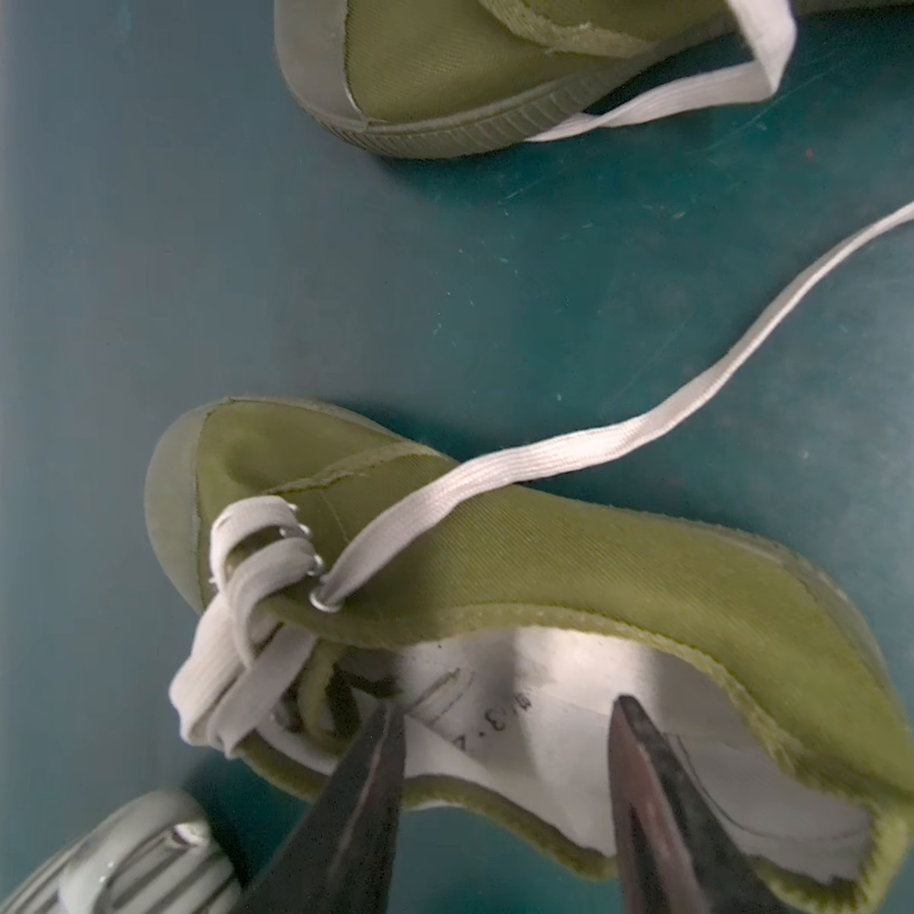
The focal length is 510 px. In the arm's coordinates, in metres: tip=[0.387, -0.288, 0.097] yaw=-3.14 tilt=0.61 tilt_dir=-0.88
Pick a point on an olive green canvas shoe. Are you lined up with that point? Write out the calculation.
Olive green canvas shoe: at (423, 78)
Where the gripper would land if lowered vertically: (606, 601)
Offset right in the image ≈ -0.044 m
Offset up in the image ≈ 0.150 m
Image right, in the arm's axes = (cos(yaw), sin(yaw)) = (cos(-3.14), sin(-3.14)) = (-1.000, -0.002)
Image up, in the arm's axes = (-sin(yaw), cos(yaw)) = (0.002, -1.000)
Move = offset right × image right + offset up × image up = -0.044 × (-1.000, -0.002) + 0.150 × (0.002, -1.000) = (0.044, -0.150) m
New position = tip + move = (0.387, -0.288) + (0.044, -0.150) = (0.431, -0.438) m
Distance to move = √(0.044² + (-0.150)²) = 0.156 m
Lined up (within 0.02 m)? 0.156 ≥ 0.02, so no
